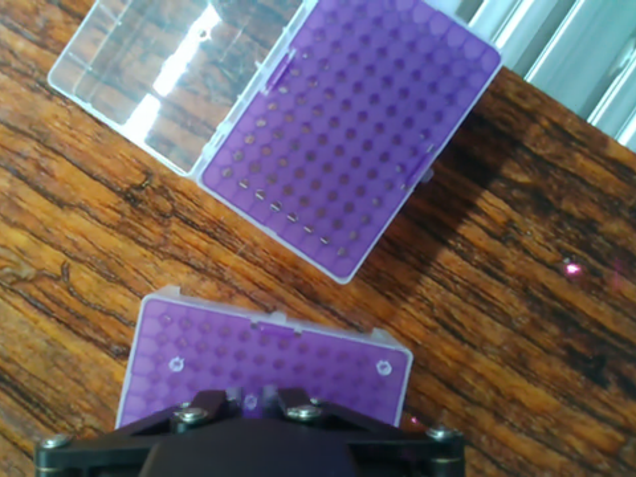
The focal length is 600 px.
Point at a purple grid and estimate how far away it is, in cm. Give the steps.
Pixel: (334, 143)
Endpoints: (284, 73), (424, 170)
Apparent size = √((424 − 284)² + (170 − 73)²) = 170 px
Real size ≈ 7.5 cm
Depth = focal length × real size ÷ apparent size = 600 × 7.5 ÷ 170 = 26.5 cm
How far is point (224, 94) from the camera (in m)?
0.305
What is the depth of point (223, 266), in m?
0.310
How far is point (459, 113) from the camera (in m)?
0.260
